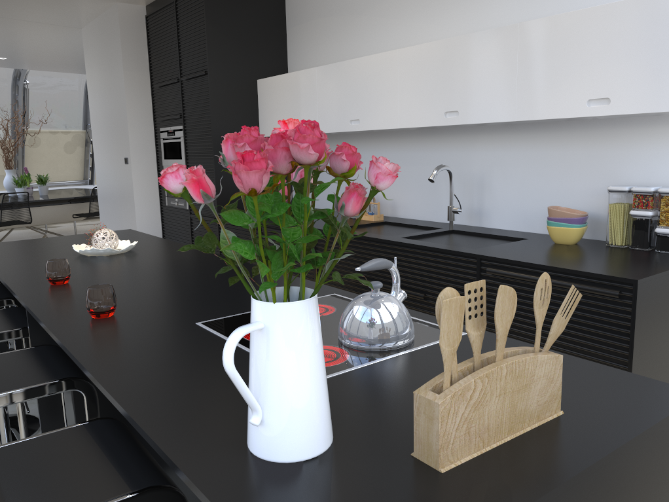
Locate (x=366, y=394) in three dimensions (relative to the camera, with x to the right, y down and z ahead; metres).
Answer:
(0.07, 0.32, 1.30)

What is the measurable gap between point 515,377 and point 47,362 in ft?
4.92

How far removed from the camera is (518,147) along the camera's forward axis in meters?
3.59

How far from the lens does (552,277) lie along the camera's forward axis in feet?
8.56

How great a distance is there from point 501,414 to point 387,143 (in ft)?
12.0

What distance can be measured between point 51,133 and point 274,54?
28.0 ft

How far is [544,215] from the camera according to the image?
3.51 metres

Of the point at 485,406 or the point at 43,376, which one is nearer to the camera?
the point at 485,406

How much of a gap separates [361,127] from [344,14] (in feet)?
3.80

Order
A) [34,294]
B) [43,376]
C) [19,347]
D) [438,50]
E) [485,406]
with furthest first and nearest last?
[438,50], [19,347], [34,294], [43,376], [485,406]

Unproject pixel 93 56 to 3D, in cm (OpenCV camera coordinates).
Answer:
(-280, -226, 675)

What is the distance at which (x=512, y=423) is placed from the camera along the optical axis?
109 cm

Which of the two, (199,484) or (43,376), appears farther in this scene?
(43,376)

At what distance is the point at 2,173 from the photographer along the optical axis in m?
11.6

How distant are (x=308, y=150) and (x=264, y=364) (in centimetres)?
39

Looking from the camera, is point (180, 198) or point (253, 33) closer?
point (253, 33)

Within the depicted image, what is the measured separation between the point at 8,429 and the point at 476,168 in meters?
3.02

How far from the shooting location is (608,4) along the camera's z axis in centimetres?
271

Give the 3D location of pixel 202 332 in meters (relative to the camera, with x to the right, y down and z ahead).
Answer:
(-0.40, 0.25, 1.78)

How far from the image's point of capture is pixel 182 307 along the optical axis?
6.75ft

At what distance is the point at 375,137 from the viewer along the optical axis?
463 centimetres

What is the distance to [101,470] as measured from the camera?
4.02 ft

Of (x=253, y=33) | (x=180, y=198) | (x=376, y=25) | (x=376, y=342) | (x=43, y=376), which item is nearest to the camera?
(x=376, y=342)
